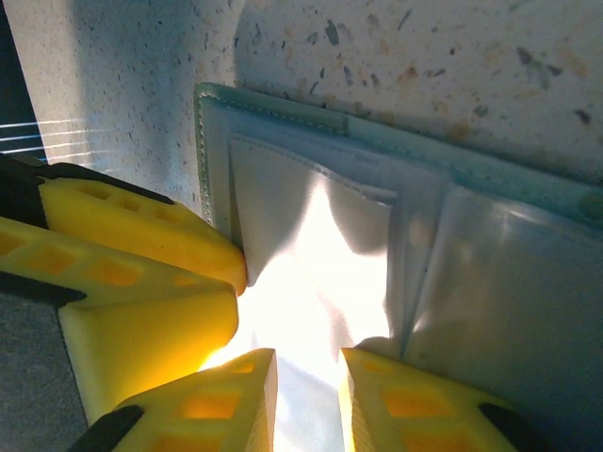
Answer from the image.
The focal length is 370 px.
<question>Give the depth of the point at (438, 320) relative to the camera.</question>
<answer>6.9 centimeters.</answer>
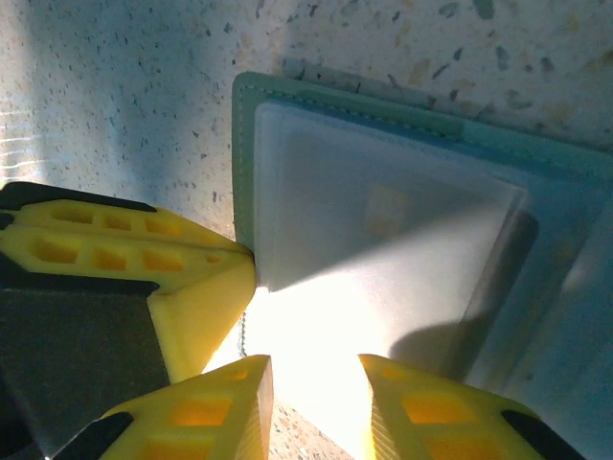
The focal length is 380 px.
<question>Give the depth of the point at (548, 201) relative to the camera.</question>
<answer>6.1 centimeters.</answer>
